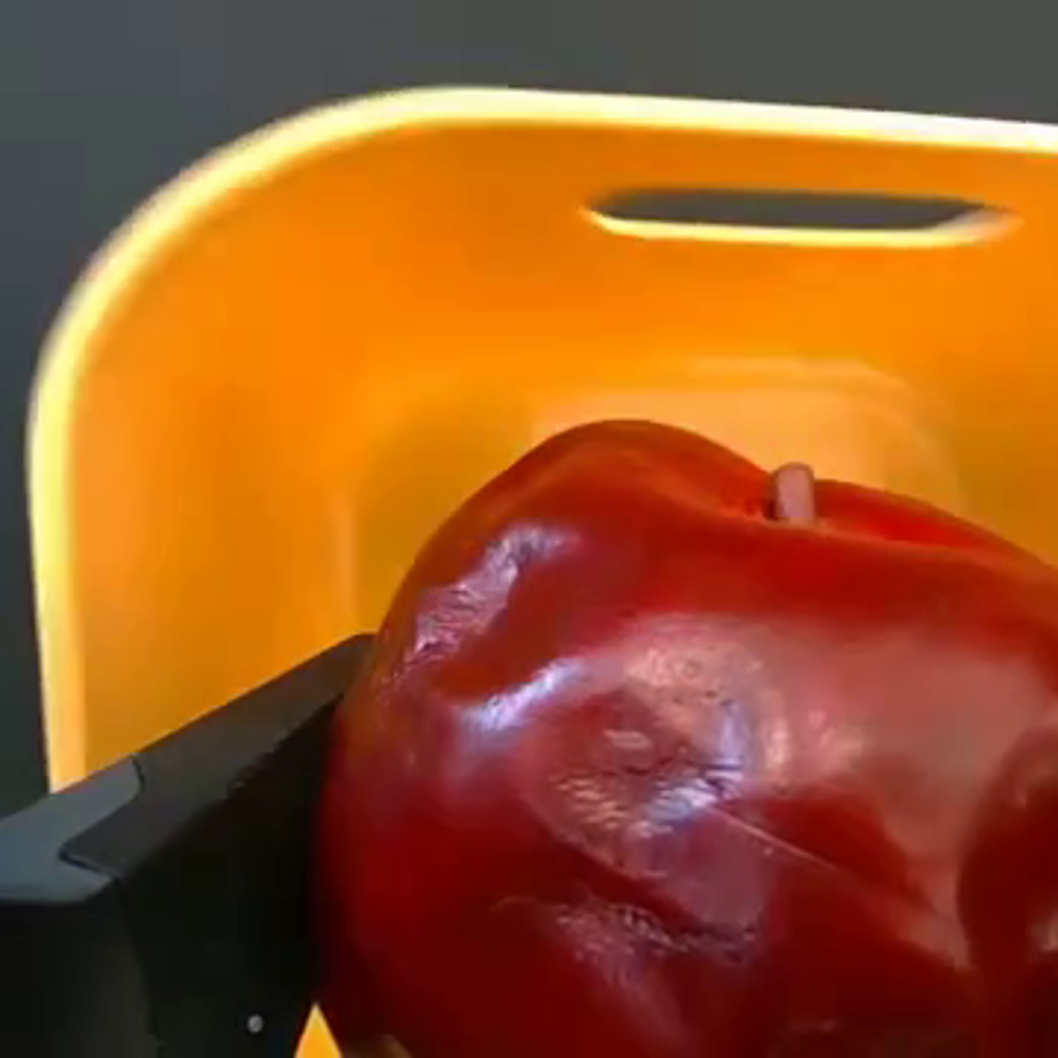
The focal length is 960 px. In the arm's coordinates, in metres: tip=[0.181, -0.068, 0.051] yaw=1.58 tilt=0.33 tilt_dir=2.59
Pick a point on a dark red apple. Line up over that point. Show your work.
Dark red apple: pixel (756, 771)
Spot straight below the gripper: (737, 692)
Gap right in the image ≈ -0.012 m
Gap up in the image ≈ 0.007 m (as if seen from straight overhead; perspective puts the point's pixel below the landing spot)
Image right, in the arm's axes = (cos(yaw), sin(yaw)) = (cos(1.58), sin(1.58)) = (-0.009, 1.000)
Image up, in the arm's axes = (-sin(yaw), cos(yaw)) = (-1.000, -0.009)
Move = gap right * image right + gap up * image up = -0.012 * (-0.009, 1.000) + 0.007 * (-1.000, -0.009) = (-0.007, -0.012) m
Target = tip + move = (0.181, -0.068) + (-0.007, -0.012) = (0.174, -0.080) m
Distance to move = sqrt((-0.007)^2 + (-0.012)^2) = 0.014 m
Lined up before moving (within 0.02 m)? 0.014 < 0.02, so yes
